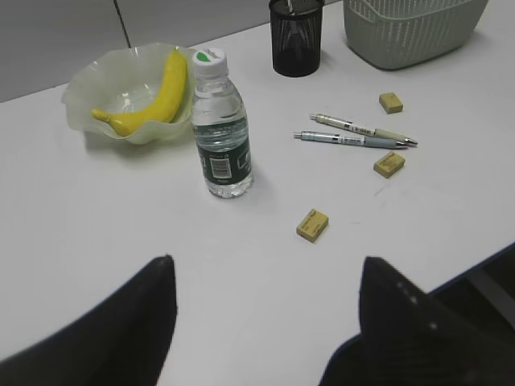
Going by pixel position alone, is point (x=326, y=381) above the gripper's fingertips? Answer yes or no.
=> No.
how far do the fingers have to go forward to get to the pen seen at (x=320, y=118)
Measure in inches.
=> 17.2
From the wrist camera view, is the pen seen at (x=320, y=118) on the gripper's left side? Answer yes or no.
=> No.
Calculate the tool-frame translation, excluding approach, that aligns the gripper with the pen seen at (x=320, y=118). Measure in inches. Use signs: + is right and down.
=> 3.2, 1.8
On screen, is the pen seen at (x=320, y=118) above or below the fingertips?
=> Above.
